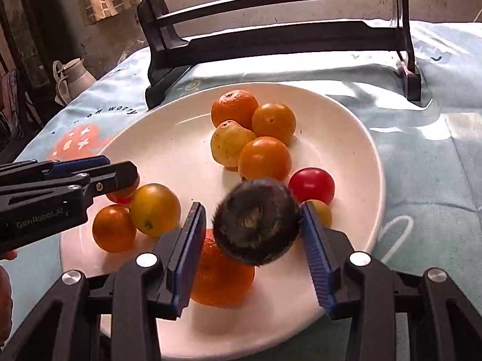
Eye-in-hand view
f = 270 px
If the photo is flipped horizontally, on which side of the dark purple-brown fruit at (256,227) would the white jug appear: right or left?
Right

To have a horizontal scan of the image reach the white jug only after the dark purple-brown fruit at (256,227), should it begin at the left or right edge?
Right

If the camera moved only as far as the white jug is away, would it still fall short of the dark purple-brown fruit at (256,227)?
No

